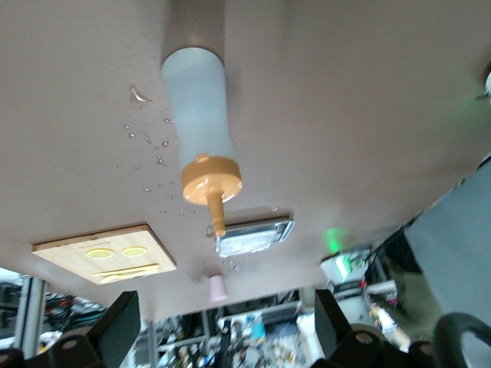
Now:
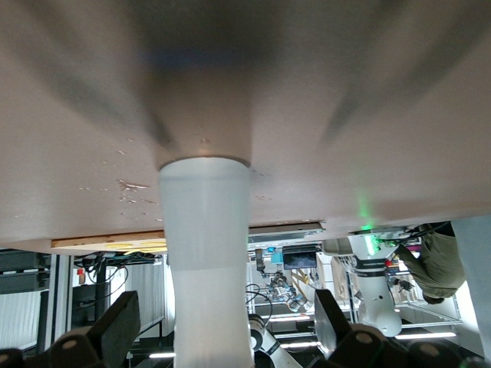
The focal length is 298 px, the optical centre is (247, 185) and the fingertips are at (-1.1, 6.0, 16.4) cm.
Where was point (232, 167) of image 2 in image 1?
[213, 60]
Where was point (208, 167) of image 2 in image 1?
[199, 57]
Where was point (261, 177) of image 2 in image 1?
[231, 92]
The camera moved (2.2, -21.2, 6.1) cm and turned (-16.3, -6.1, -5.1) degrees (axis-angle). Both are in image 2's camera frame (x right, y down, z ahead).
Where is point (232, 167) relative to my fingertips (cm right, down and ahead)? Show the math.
In image 1: (213, 60)
Lens distortion: small
Without the rotation = (213, 60) rotated by (16.3, 6.1, 5.1) degrees = (259, -57)
Shift in y = -57 - 167 = -224 px
Pixels from centre = -57 - 185 = -242 px
Depth = (focal length × move down - pixels from centre × move ahead) / shift = (298 × (-21.2) - (-242) × 6.1) / (-224) = (-6317.6 - (-1476.2)) / (-224) = -4841.4 / (-224) = 21.6 cm
Right of the camera = (x - centre x) × depth / focal length = (232 - 247) × 21.6 / 298 = -1.1 cm
Down from the camera = (y - centre y) × depth / focal length = (167 - 185) × 21.6 / 298 = -1.3 cm
Offset = (right, down, depth) - fingertips = (-1.1, -1.3, 21.6) - (-1.1, 6.0, 16.4) = (0.0, -7.3, 5.2) cm
Would closing now pinch that exact spot? no
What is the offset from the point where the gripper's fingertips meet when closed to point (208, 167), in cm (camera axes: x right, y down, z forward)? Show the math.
In image 1: (199, 57)
Lens distortion: small
Without the rotation = (199, 57) rotated by (16.3, 6.1, 5.1) degrees = (243, -62)
Shift in y = -62 - 167 = -229 px
Pixels from centre = -62 - 185 = -247 px
Depth = (focal length × move down - pixels from centre × move ahead) / shift = (298 × (-21.2) - (-247) × 6.1) / (-229) = (-6317.6 - (-1506.7)) / (-229) = -4810.9 / (-229) = 21.0 cm
Right of the camera = (x - centre x) × depth / focal length = (208 - 247) × 21.0 / 298 = -2.7 cm
Down from the camera = (y - centre y) × depth / focal length = (167 - 185) × 21.0 / 298 = -1.3 cm
Offset = (right, down, depth) - fingertips = (-2.7, -1.3, 21.0) - (-1.1, 6.0, 16.4) = (-1.6, -7.3, 4.6) cm
Would closing now pinch that exact spot? no
